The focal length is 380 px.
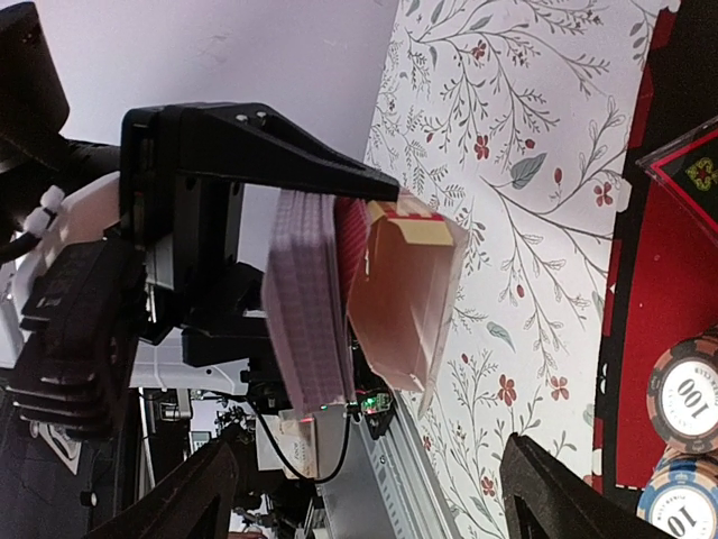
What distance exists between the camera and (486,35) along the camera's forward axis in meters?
0.231

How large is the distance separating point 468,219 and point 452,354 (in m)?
0.103

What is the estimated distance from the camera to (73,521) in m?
2.614

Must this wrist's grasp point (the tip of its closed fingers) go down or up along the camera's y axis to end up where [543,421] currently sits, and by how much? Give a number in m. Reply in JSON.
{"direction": "down", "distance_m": 0.035}

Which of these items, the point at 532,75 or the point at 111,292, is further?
the point at 532,75

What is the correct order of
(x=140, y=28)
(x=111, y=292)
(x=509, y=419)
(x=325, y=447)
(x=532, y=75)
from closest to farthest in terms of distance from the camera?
(x=111, y=292)
(x=532, y=75)
(x=509, y=419)
(x=140, y=28)
(x=325, y=447)

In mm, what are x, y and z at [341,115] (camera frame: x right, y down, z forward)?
(-27, -209, 498)

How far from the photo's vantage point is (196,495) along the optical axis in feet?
0.236

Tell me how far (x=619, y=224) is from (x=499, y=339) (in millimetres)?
113

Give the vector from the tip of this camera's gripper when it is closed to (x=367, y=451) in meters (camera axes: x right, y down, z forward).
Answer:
(0.007, 0.185, 0.361)

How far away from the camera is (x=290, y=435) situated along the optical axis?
757mm

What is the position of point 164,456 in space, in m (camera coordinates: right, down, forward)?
(-0.476, 0.458, 0.766)

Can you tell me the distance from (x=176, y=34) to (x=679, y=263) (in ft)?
1.723

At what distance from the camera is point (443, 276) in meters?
0.116

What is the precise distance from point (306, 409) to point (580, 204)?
0.518ft

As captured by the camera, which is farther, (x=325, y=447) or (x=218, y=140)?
(x=325, y=447)

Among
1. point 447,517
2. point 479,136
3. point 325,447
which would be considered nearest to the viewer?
point 479,136

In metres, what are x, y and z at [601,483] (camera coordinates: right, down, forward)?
(0.118, 0.105, 0.141)

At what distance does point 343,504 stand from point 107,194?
624 mm

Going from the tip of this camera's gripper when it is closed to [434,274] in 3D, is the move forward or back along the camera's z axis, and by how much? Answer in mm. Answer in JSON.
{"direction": "forward", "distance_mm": 24}

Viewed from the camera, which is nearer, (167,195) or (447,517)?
(167,195)

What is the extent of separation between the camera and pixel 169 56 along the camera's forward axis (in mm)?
391

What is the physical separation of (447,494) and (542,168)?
262mm

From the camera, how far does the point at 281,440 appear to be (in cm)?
75.1

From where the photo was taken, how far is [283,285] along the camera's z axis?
3.75 inches

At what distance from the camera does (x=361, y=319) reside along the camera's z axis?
134 millimetres

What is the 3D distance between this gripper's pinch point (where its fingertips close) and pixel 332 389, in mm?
28
